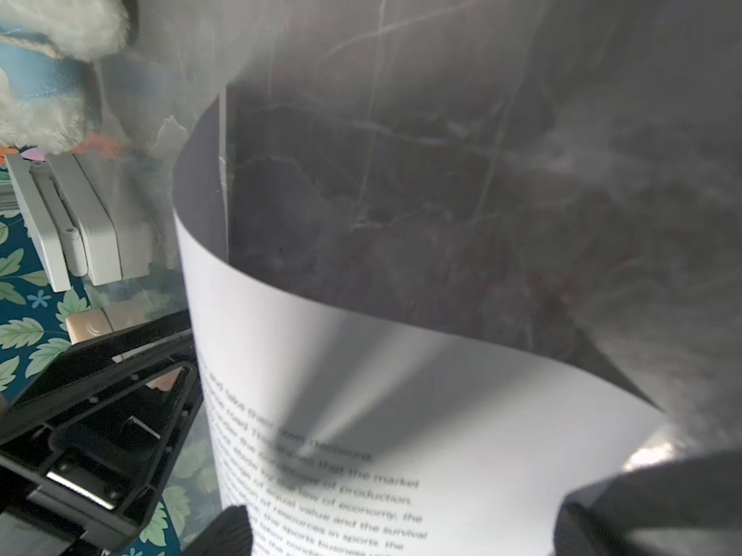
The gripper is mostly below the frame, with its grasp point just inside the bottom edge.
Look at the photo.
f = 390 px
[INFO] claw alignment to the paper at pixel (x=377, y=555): 5 mm left, 34 mm down
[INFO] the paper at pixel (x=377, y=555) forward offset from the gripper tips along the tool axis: 15 mm
